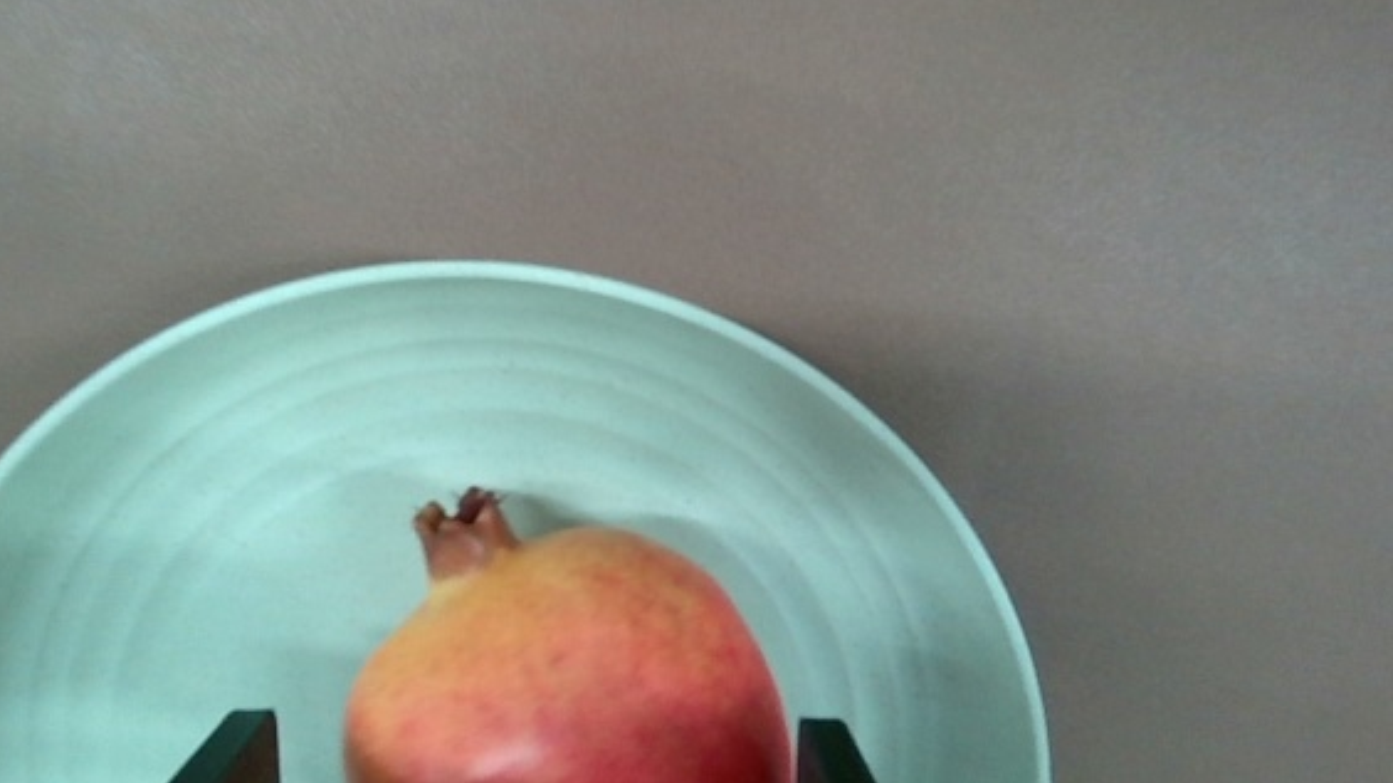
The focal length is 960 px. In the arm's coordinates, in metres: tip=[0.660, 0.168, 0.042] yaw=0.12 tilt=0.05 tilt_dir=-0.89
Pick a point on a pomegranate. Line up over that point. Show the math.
Pomegranate: pixel (566, 734)
Where the gripper would land: (546, 742)
Offset right in the image: about 0.004 m
Offset up in the image: about 0.015 m
Image right, in the arm's axes = (cos(yaw), sin(yaw)) = (cos(0.12), sin(0.12)) = (0.993, 0.120)
Image up, in the arm's axes = (-sin(yaw), cos(yaw)) = (-0.120, 0.993)
Move = offset right * image right + offset up * image up = 0.004 * (0.993, 0.120) + 0.015 * (-0.120, 0.993) = (0.002, 0.015) m
New position = tip + move = (0.660, 0.168) + (0.002, 0.015) = (0.662, 0.183) m
Length of the move = sqrt(0.002^2 + 0.015^2) = 0.015 m
Lined up to begin with (within 0.02 m)? 0.015 < 0.02, so yes
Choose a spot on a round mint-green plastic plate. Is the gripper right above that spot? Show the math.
Round mint-green plastic plate: pixel (188, 549)
Where the gripper would land: (546, 742)
Offset right in the image: about -0.072 m
Offset up in the image: about 0.025 m
Image right, in the arm's axes = (cos(yaw), sin(yaw)) = (cos(0.12), sin(0.12)) = (0.993, 0.120)
Image up, in the arm's axes = (-sin(yaw), cos(yaw)) = (-0.120, 0.993)
Move = offset right * image right + offset up * image up = -0.072 * (0.993, 0.120) + 0.025 * (-0.120, 0.993) = (-0.074, 0.016) m
New position = tip + move = (0.660, 0.168) + (-0.074, 0.016) = (0.586, 0.184) m
Length of the move = sqrt((-0.074)^2 + 0.016^2) = 0.076 m
Lined up (within 0.02 m)? 0.076 >= 0.02, so no
